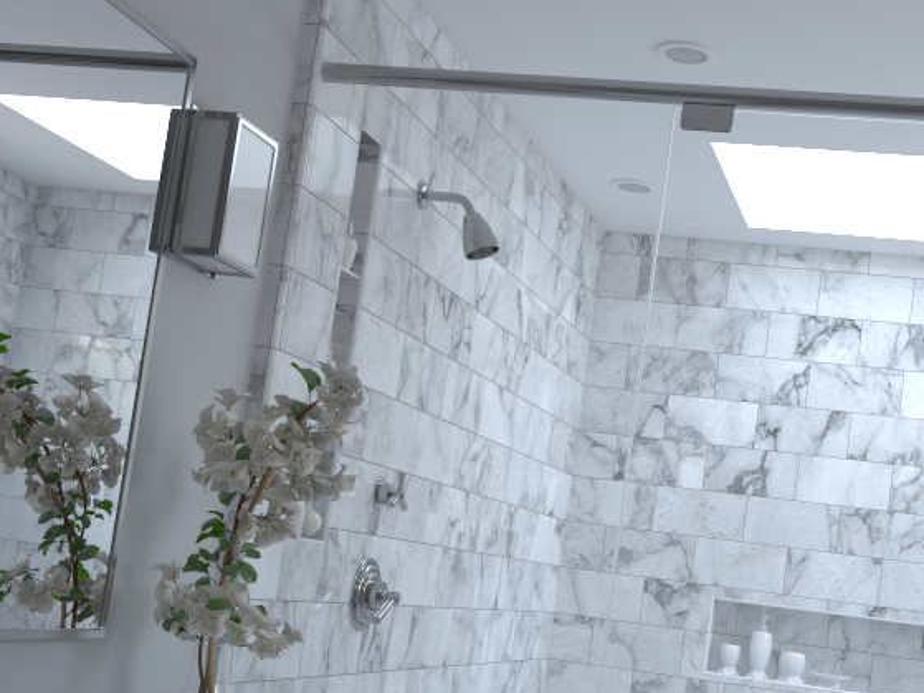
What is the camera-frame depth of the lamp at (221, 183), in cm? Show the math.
Opposite edges: (236, 113), (209, 273)
Real size across the view ≈ 28.4 cm
Apparent size = √((236 − 209)² + (273 − 113)²) = 162 px
Focal length ≈ 1470 px
Depth = focal length × real size ÷ apparent size = 1470 × 28.4 ÷ 162 = 257.7 cm
